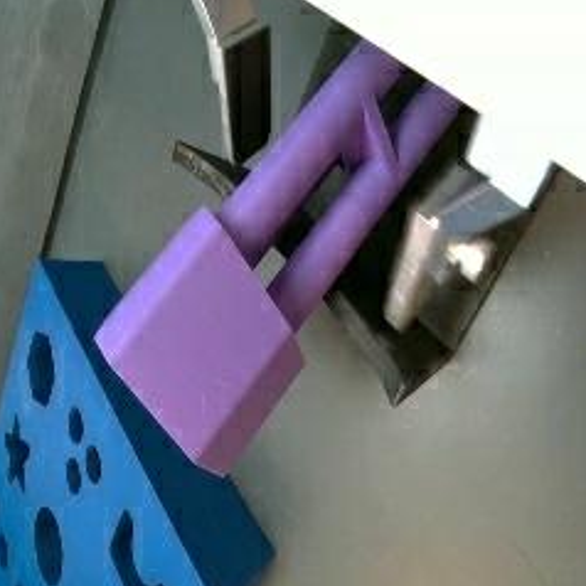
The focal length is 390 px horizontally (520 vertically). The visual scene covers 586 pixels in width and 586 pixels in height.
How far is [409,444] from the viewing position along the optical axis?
0.607 ft

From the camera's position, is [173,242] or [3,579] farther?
[3,579]

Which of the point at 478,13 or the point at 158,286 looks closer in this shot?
the point at 478,13

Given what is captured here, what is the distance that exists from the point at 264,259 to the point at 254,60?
4.38 inches

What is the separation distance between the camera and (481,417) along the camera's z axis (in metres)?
0.17

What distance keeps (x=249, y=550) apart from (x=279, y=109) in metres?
0.19

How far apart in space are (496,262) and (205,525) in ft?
0.59

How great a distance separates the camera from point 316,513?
0.21 meters

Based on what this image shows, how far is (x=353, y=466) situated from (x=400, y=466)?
25mm

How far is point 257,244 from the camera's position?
0.399 ft

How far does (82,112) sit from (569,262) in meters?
0.36

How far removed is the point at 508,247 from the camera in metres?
0.16

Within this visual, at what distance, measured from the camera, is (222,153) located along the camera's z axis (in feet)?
0.82

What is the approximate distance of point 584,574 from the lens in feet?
0.49

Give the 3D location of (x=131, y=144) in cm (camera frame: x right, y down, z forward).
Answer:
(-12.7, -8.8, 30.1)

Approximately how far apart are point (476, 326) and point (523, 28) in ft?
0.41

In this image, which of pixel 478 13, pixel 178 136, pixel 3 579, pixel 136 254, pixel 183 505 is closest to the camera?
pixel 478 13

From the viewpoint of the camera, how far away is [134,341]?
102 mm

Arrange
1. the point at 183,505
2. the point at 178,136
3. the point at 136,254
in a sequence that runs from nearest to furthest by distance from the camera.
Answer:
the point at 183,505, the point at 178,136, the point at 136,254

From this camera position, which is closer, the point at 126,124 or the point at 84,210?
the point at 126,124

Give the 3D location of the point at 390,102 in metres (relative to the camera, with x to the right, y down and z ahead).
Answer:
(0.046, -0.068, 0.182)

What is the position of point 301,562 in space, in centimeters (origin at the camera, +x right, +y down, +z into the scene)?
(0.5, 11.6, 21.9)

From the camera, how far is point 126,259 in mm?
306
